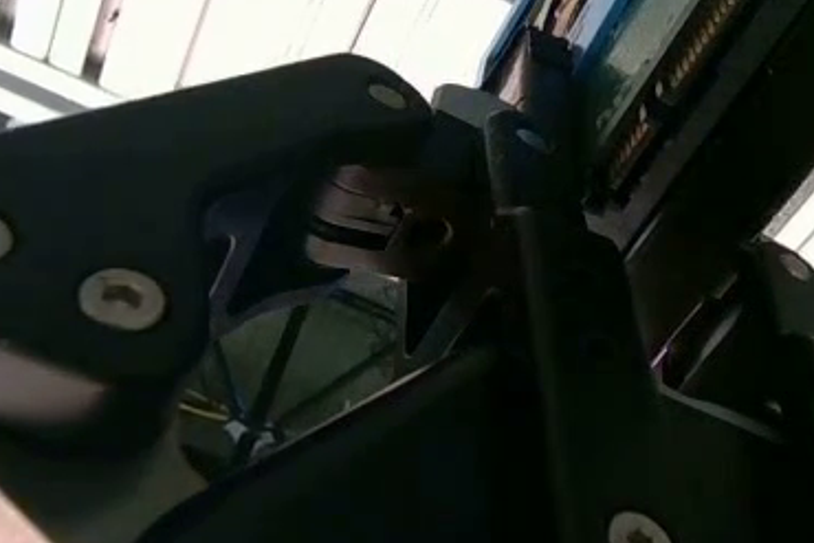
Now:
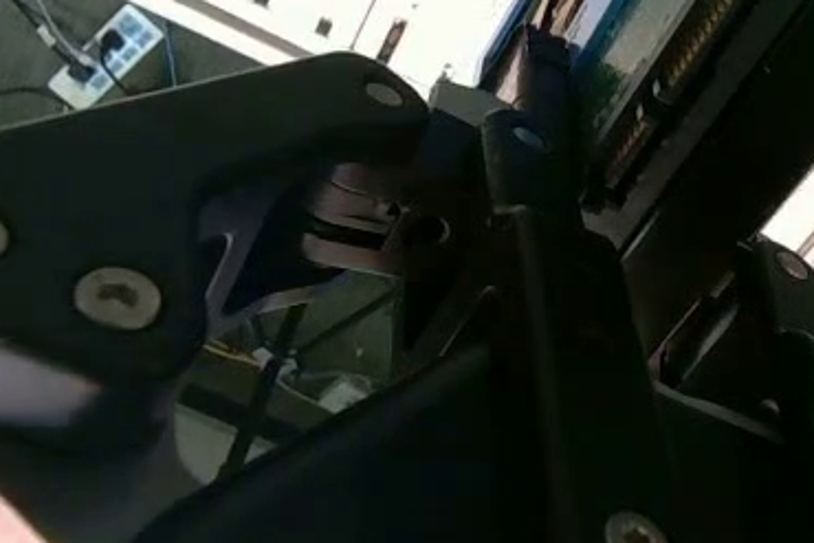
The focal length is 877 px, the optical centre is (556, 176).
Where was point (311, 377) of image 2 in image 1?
[293, 433]
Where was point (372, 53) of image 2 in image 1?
hidden
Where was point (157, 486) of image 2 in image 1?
on the gripper
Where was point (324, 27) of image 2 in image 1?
hidden
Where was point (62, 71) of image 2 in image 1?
hidden
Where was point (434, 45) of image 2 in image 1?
hidden
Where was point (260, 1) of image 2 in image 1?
hidden
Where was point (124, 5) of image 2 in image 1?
hidden
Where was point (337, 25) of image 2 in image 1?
hidden
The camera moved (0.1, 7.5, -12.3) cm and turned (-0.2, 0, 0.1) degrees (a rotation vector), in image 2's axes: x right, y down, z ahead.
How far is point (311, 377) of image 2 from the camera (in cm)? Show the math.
Same point in image 1: (293, 433)
Lens distortion: small
Without the rotation = (293, 433) rotated by (0.2, 0, -0.1) degrees = (294, 430)
Disparity in y = 430 - 377 = 53 px
Pixels from centre = 430 - 176 = 254 px
Depth = (focal length * move down - pixels from centre * move ahead) / disparity = (877 * 7.5 - 254 * (-12.3)) / 53 = (6577.5 - (-3124.2)) / 53 = 9701.7 / 53 = 183.1 cm
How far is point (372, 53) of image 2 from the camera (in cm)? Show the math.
Same point in image 1: hidden, so can't triangulate
Estimated depth ~ 54.5 cm
